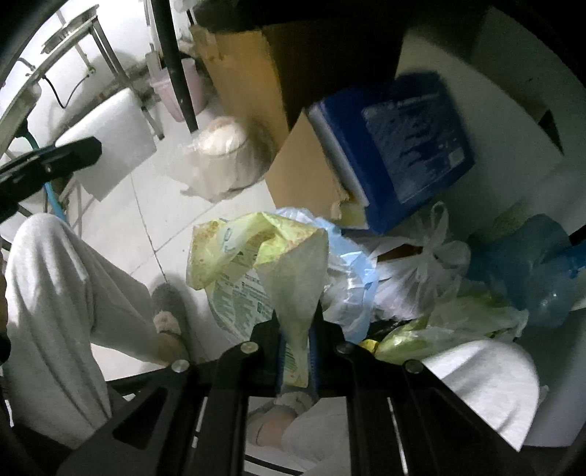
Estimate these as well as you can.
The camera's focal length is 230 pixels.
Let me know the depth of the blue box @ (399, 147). 0.245 m
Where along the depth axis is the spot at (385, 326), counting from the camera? 0.376 m
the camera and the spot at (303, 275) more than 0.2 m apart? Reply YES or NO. NO
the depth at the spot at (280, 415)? 0.349 m
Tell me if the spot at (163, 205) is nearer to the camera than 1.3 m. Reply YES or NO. YES
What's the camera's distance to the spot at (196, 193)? 0.715 m
